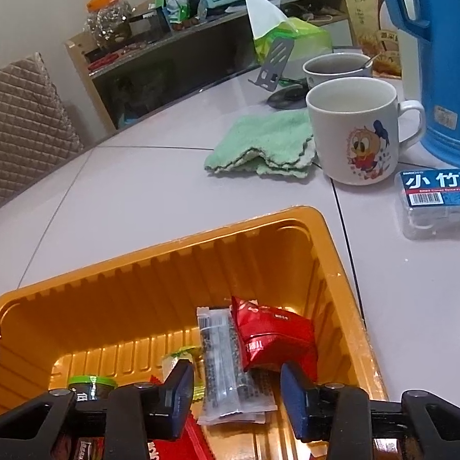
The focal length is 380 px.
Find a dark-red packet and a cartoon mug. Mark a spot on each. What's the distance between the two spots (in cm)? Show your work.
Dark-red packet: pixel (273, 335), depth ≈ 21.0 cm
Cartoon mug: pixel (355, 115), depth ≈ 27.9 cm
Gap across the image ≈ 18.0 cm
Depth gap = 27.9 - 21.0 = 6.9 cm
Straight-line distance = √(gap across the image² + depth gap²) = √(18.0² + 6.9²) = 19.3 cm
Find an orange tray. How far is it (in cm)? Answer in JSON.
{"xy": [112, 317], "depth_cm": 28.3}
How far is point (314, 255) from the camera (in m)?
0.221
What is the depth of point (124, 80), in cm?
122.6
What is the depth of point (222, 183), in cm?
41.1
